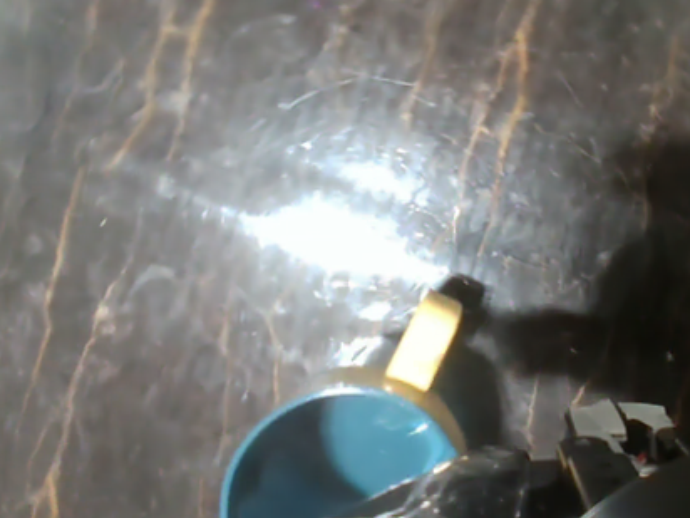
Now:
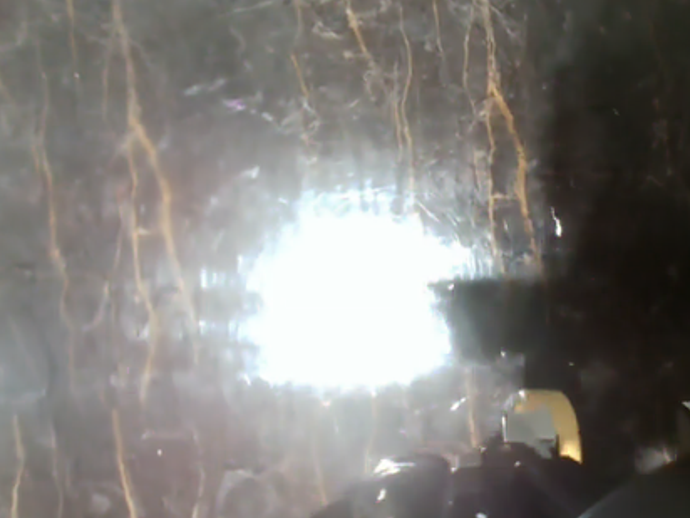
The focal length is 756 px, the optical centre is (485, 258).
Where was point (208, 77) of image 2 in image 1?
out of view
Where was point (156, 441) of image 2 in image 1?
[105, 211]
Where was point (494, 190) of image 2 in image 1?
[485, 123]
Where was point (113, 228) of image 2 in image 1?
[149, 15]
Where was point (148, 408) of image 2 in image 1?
[110, 179]
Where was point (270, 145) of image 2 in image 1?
[314, 2]
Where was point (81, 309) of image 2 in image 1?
[92, 71]
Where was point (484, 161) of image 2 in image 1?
[487, 95]
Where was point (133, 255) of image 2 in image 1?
[156, 46]
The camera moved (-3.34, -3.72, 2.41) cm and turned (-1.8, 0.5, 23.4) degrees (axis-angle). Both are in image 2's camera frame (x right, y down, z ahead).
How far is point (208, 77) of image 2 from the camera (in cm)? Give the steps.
Match in image 1: out of view, so can't triangulate
Estimated depth ≈ 31.0 cm
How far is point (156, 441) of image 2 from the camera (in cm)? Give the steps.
Match in image 1: (105, 211)
Lens distortion: small
Without the rotation = (105, 211) rotated by (1.8, -0.5, -23.4) degrees = (105, 344)
Shift in y = 344 - 441 = -97 px
Pixels from centre = 344 - 258 = 86 px
Depth = (focal length × move down - pixels from centre × move ahead) / shift = (756 × (-3.72) - 86 × 2.41) / (-97) = (-2812.32 - 207.26) / (-97) = -3019.58 / (-97) = 31.1 cm
